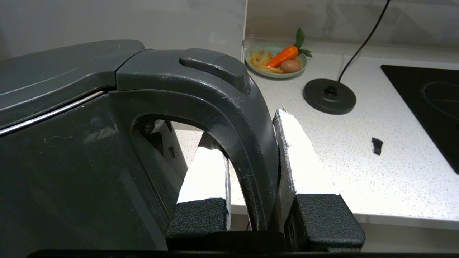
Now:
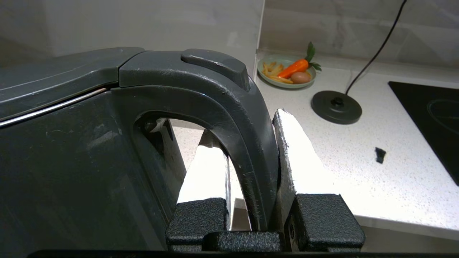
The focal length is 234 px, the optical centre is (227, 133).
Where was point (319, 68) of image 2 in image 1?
[309, 54]
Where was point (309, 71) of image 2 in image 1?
[299, 58]
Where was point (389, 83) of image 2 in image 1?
[382, 67]
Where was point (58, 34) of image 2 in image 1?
[13, 32]
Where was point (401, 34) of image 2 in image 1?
[393, 15]
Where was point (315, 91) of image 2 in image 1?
[306, 80]
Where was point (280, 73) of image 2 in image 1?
[269, 62]
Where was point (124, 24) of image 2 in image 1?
[89, 19]
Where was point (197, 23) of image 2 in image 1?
[174, 14]
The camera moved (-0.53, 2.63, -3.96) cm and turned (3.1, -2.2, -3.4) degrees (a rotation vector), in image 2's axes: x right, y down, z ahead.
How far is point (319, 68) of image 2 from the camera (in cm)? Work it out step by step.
Same point in image 1: (309, 54)
Lens distortion: small
Corrected for the turn = (309, 54) rotated by (-3.1, 2.2, 3.4) degrees = (322, 72)
Parallax in y = 72 - 68 = 4 px, too small to triangulate
Depth: about 80.7 cm
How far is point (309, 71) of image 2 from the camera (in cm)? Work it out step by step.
Same point in image 1: (299, 58)
Lens distortion: small
Corrected for the turn = (299, 58) rotated by (-3.1, 2.2, 3.4) degrees = (312, 75)
Parallax in y = 75 - 71 = 4 px, too small to triangulate
Depth: about 79.7 cm
